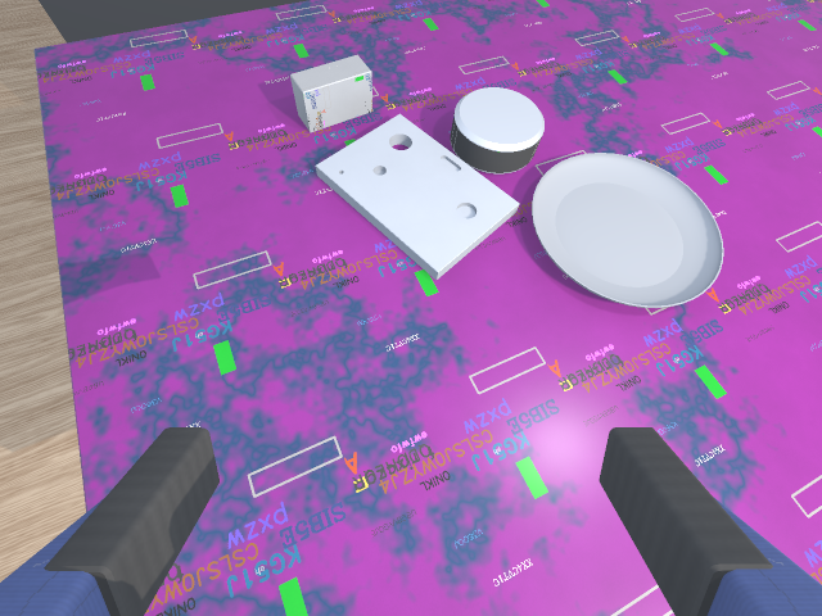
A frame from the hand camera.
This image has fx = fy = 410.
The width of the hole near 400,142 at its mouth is 0.9 inches.
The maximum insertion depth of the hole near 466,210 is 0.2 inches.
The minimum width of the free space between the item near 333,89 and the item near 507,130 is 3.3 inches.
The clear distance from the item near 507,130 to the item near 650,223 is 0.9 inches.
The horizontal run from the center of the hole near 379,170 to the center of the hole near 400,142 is 1.6 inches.
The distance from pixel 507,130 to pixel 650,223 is 6.1 inches.
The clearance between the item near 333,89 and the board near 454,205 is 1.2 inches.
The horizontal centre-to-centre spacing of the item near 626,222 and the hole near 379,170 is 8.7 inches.
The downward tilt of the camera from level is 63°.
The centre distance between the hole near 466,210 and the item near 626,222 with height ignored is 5.5 inches.
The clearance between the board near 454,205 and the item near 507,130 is 0.3 inches.
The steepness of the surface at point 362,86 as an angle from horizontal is 90°.
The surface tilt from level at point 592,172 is 19°.
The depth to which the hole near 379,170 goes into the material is 0.2 inches.
